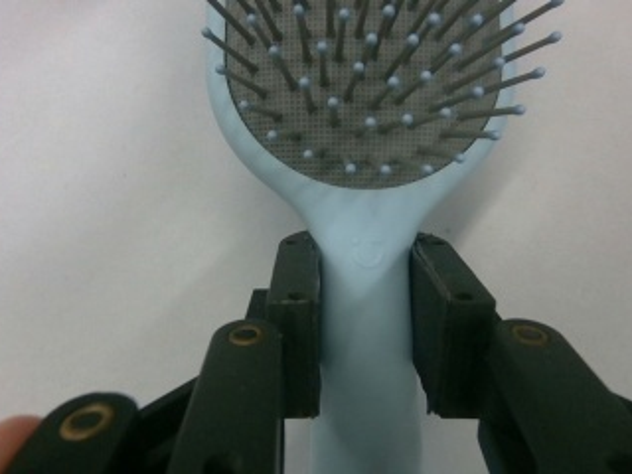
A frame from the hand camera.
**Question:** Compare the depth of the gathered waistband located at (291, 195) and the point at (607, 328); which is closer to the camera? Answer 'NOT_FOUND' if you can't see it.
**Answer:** NOT_FOUND

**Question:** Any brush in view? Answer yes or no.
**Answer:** Yes

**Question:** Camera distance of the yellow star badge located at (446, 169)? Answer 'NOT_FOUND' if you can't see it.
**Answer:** NOT_FOUND

